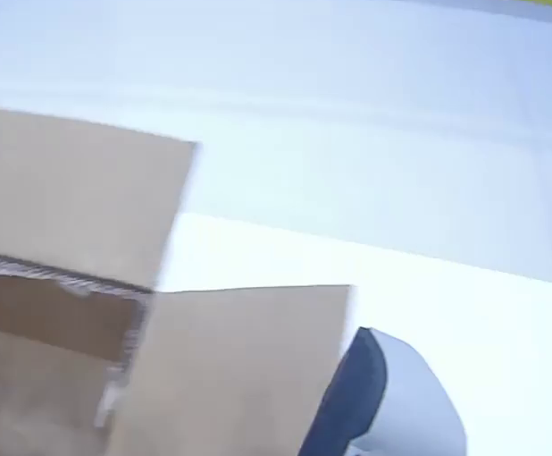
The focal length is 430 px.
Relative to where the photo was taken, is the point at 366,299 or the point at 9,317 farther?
the point at 366,299

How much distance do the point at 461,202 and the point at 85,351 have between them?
1.281 m

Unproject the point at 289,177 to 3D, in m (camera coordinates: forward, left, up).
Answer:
(1.408, -0.038, 0.143)

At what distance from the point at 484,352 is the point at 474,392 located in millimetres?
44

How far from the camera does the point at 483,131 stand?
63.93 inches

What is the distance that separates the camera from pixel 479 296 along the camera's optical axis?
0.496 meters

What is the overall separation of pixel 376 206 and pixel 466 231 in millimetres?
248

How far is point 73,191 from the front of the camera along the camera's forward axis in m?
0.294

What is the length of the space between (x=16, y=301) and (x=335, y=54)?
5.468ft

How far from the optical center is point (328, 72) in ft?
5.652

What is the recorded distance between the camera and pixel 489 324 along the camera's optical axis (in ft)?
1.568

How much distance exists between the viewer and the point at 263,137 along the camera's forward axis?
149.9 cm

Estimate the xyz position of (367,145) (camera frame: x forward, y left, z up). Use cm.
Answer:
(152.9, -27.6, 24.5)

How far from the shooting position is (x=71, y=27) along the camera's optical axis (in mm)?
1746

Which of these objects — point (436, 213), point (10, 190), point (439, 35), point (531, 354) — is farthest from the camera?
point (439, 35)

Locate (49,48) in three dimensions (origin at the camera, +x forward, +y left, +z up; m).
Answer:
(1.655, 0.871, 0.716)

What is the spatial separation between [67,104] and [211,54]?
1.873 feet

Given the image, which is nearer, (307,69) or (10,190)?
(10,190)

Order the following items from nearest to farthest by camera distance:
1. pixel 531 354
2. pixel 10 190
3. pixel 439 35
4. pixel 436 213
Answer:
pixel 10 190
pixel 531 354
pixel 436 213
pixel 439 35

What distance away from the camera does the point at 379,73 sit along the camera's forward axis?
1.742 meters

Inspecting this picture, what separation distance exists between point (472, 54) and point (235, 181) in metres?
1.051

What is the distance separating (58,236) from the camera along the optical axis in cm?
27.5

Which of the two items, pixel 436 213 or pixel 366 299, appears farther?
pixel 436 213
